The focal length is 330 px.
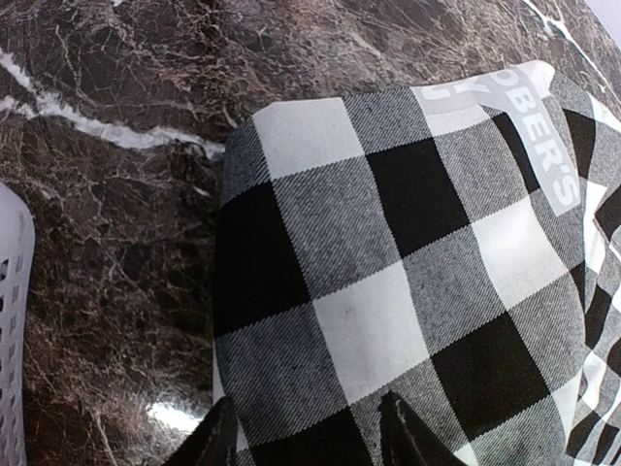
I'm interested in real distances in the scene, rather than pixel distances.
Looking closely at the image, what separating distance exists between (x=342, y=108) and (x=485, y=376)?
4.34 inches

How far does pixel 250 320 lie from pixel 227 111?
0.241ft

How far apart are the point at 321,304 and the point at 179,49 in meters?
0.107

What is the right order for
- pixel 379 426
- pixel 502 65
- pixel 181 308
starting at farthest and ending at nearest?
pixel 502 65 > pixel 181 308 > pixel 379 426

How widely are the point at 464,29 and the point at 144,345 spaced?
0.678 ft

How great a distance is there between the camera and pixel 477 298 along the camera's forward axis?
113 mm

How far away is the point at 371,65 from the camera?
0.411 ft

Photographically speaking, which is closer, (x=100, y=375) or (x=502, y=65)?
(x=100, y=375)

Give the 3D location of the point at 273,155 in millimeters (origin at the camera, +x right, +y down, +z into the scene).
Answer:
(-9, -23, 98)

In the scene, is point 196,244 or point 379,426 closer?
point 379,426

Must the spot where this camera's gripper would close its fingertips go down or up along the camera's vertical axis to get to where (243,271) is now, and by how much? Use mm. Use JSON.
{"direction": "up", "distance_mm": 43}

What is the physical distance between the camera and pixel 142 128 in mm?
107

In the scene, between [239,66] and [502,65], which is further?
[502,65]

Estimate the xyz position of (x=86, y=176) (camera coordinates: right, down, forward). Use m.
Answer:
(-0.078, -0.021, 0.103)

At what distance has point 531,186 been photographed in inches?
4.74

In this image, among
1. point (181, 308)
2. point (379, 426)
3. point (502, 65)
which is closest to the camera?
point (379, 426)

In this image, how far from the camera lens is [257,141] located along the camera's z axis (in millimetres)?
98

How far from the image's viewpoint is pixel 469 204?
120 millimetres

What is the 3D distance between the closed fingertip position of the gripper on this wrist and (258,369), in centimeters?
2.1

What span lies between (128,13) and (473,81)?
0.157 m

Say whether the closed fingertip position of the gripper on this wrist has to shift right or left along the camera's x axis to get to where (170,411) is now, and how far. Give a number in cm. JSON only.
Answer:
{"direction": "left", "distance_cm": 5.3}

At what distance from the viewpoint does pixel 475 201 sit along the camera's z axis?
12.0cm

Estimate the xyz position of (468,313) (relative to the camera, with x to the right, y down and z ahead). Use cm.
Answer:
(6.2, 2.9, 11.2)

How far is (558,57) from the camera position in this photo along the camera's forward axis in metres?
0.155

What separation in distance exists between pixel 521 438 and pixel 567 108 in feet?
0.563

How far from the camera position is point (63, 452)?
98 millimetres

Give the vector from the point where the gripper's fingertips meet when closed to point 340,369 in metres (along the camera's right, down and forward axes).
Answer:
(0.009, -0.012, 0.005)
